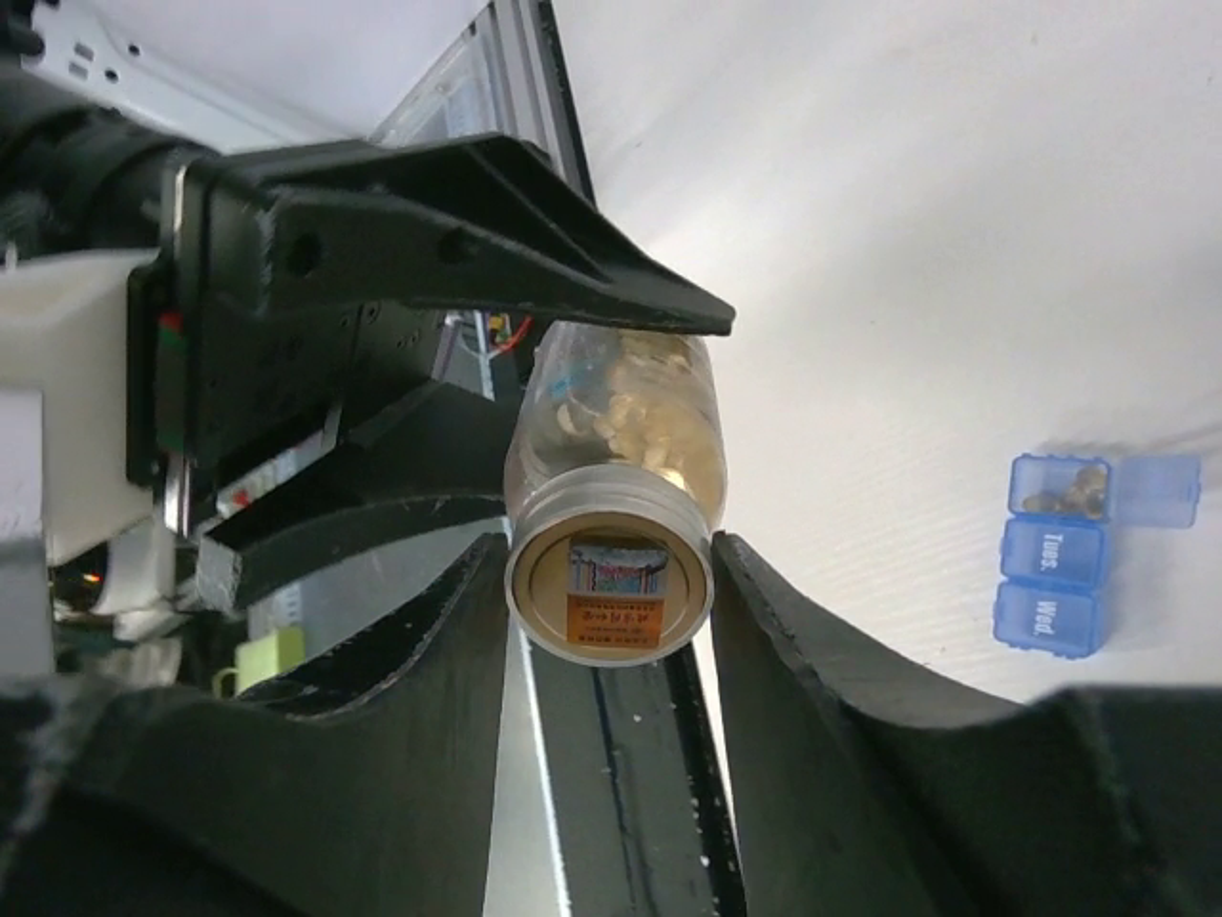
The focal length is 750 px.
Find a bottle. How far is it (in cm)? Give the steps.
Position in the image: (617, 453)
Opposite edges: (505, 486), (722, 509)
Size in the image = sqrt((722 - 505)^2 + (509 - 486)^2) = 218 px
Actual size: about 4.7 cm
Depth = focal length * actual size / size in the image = 750 * 4.7 / 218 = 16.2 cm
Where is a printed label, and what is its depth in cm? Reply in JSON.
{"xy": [617, 577], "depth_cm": 13.5}
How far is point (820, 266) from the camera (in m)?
0.441
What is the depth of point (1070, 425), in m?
0.340
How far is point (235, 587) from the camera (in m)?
0.157
